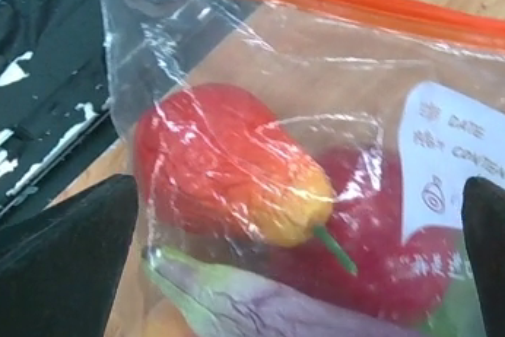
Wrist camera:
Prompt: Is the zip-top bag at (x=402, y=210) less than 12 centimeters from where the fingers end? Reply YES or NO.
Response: YES

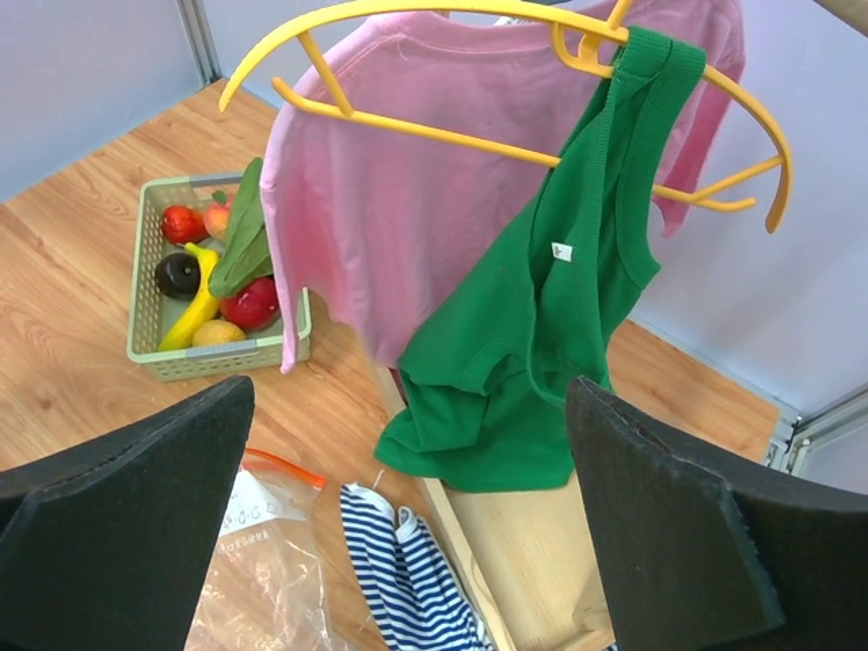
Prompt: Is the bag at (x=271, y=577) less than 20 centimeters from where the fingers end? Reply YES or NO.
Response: NO

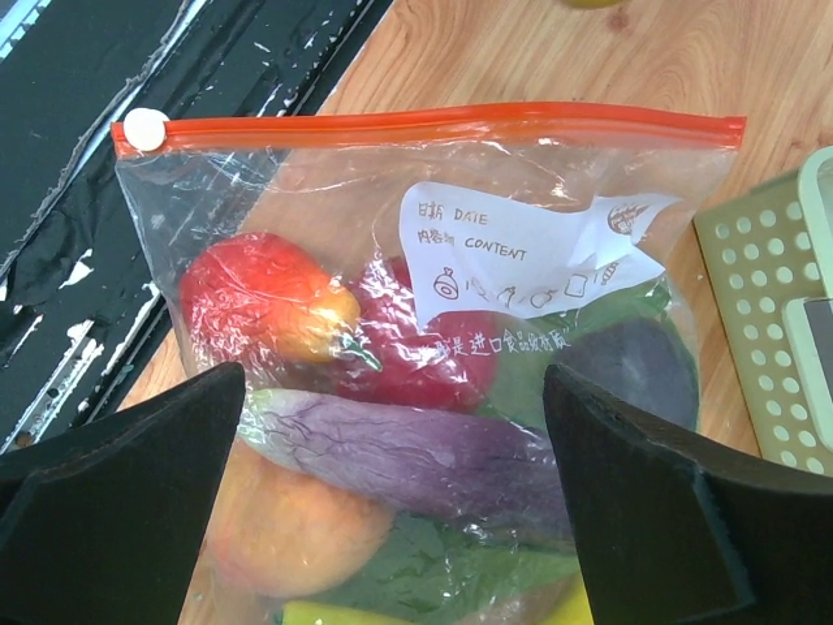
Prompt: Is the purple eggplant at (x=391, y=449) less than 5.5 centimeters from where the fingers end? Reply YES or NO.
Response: YES

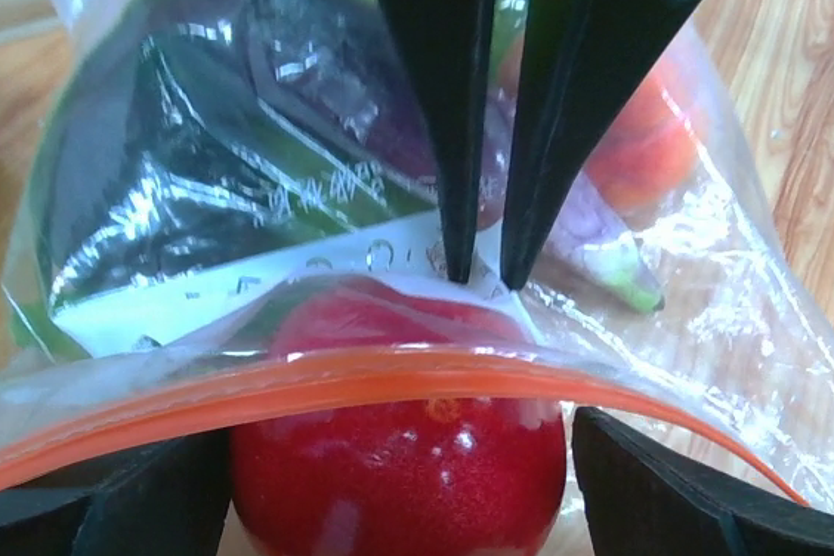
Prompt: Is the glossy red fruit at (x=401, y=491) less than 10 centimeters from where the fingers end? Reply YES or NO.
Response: YES

